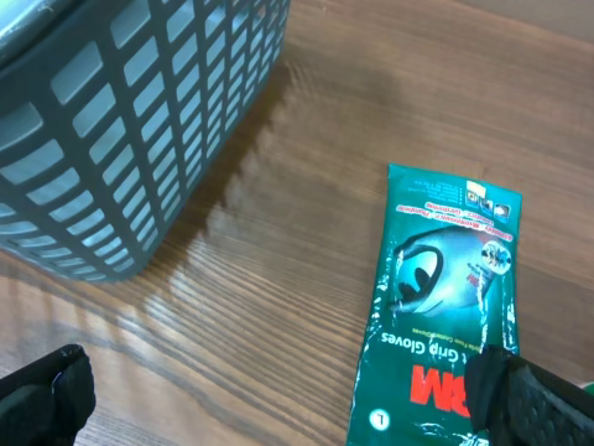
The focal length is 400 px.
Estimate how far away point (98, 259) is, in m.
0.278
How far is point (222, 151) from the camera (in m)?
0.436
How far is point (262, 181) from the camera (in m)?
0.422
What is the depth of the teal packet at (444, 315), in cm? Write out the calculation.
Actual span ≈ 12.9 cm
Opposite edges: (372, 304), (516, 327)
Span in the image = √((516 − 372)² + (327 − 304)²) = 146 px
Depth = focal length × actual span ÷ span in the image = 400 × 12.9 ÷ 146 = 35.3 cm
